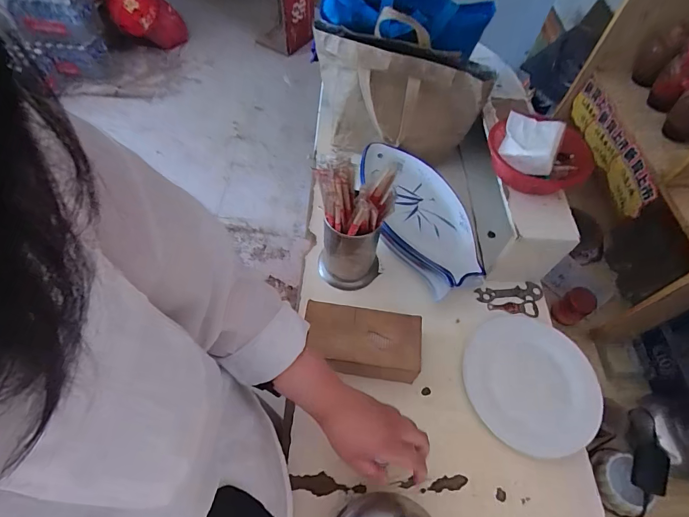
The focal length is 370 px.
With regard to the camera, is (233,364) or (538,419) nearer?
(233,364)

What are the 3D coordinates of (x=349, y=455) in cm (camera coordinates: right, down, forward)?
(0.6, 23.8, 44.7)

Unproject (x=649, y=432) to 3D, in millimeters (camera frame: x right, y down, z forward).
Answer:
(621, 354, 756)

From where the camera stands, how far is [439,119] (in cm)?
80.6

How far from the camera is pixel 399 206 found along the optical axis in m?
0.752

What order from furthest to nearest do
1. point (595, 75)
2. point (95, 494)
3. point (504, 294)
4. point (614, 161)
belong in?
1. point (595, 75)
2. point (614, 161)
3. point (504, 294)
4. point (95, 494)

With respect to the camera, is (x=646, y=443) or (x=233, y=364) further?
(x=646, y=443)

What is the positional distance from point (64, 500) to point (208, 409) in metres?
0.106

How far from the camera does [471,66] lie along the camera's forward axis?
717 mm

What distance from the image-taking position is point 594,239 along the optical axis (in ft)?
3.656

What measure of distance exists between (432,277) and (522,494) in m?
0.361

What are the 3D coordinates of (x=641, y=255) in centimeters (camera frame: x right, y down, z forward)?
(78.9, -0.7, 98.5)

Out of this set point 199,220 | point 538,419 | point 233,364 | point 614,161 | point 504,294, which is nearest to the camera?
point 199,220

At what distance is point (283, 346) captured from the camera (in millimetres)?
429

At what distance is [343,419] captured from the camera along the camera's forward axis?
1.512 ft

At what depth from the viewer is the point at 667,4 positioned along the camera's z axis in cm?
85.6

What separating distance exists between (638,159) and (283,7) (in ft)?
7.536

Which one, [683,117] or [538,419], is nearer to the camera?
[538,419]

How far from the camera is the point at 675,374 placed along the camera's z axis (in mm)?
839

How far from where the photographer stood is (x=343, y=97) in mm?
806

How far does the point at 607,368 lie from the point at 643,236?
373mm

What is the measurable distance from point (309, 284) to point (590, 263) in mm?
853

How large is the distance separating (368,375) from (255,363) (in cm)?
24.9
